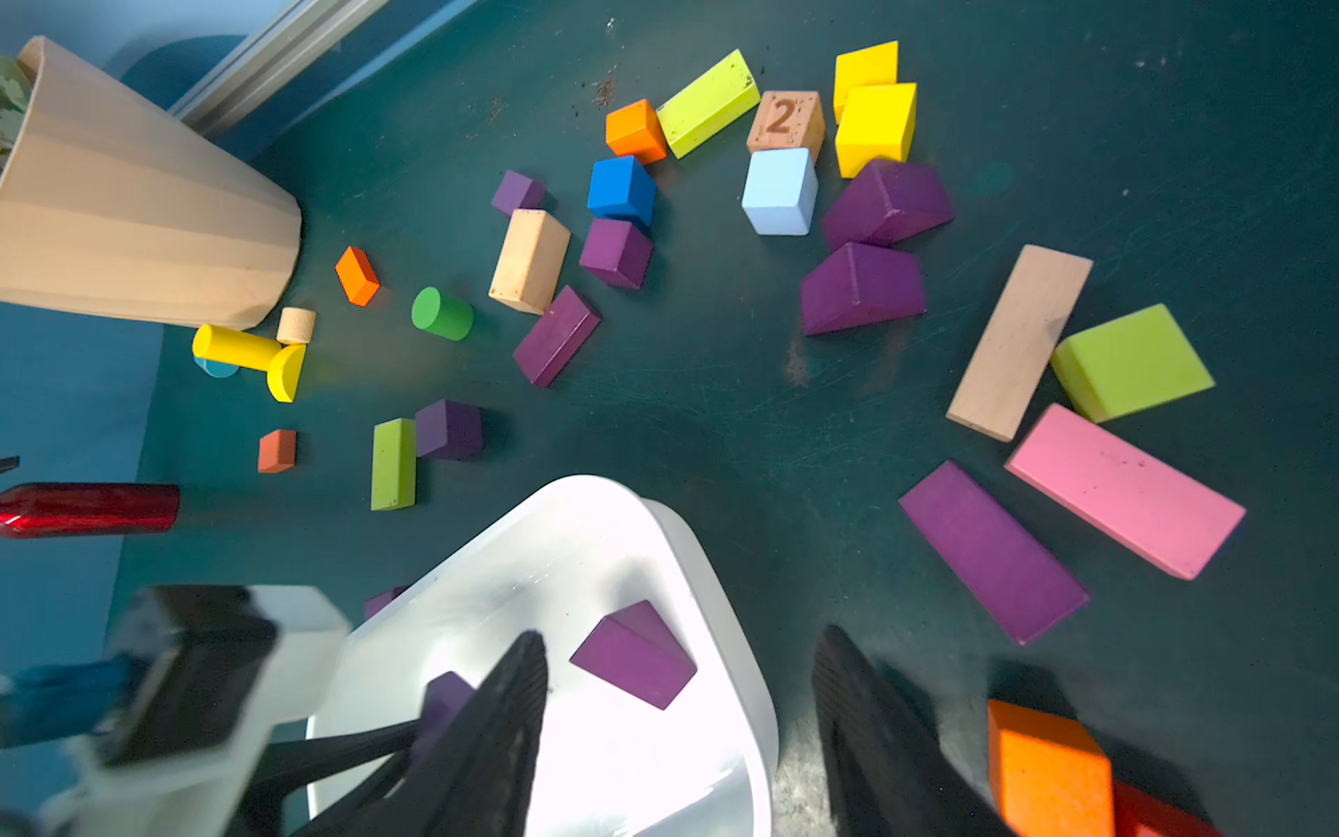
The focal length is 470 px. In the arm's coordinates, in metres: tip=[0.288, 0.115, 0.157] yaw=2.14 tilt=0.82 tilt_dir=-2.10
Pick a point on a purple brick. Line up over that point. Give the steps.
Purple brick: at (1006, 568)
Going straight down, the gripper lands at: (806, 587)
Gap right in the image ≈ 0.078 m
Gap up in the image ≈ 0.013 m
Image right, in the arm's axes = (cos(yaw), sin(yaw)) = (cos(2.14), sin(2.14)) = (-0.539, 0.842)
Image up, in the arm's axes = (-sin(yaw), cos(yaw)) = (-0.842, -0.539)
Move = gap right × image right + gap up × image up = 0.078 × (-0.539, 0.842) + 0.013 × (-0.842, -0.539) = (-0.053, 0.059) m
Goal = tip + move = (0.288, 0.115) + (-0.053, 0.059) = (0.235, 0.174) m
Length of the move = √((-0.053)² + 0.059²) = 0.079 m
Lined up already (within 0.02 m)? 0.079 ≥ 0.02, so no
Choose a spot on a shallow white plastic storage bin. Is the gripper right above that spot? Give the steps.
Shallow white plastic storage bin: at (648, 771)
Going straight down, the gripper lands at: (806, 587)
Gap right in the image ≈ -0.083 m
Gap up in the image ≈ -0.087 m
Image right, in the arm's axes = (cos(yaw), sin(yaw)) = (cos(2.14), sin(2.14)) = (-0.539, 0.842)
Image up, in the arm's axes = (-sin(yaw), cos(yaw)) = (-0.842, -0.539)
Move = gap right × image right + gap up × image up = -0.083 × (-0.539, 0.842) + (-0.087) × (-0.842, -0.539) = (0.118, -0.023) m
Goal = tip + move = (0.288, 0.115) + (0.118, -0.023) = (0.406, 0.092) m
Length of the move = √(0.118² + (-0.023)²) = 0.120 m
Lined up (within 0.02 m)? 0.120 ≥ 0.02, so no
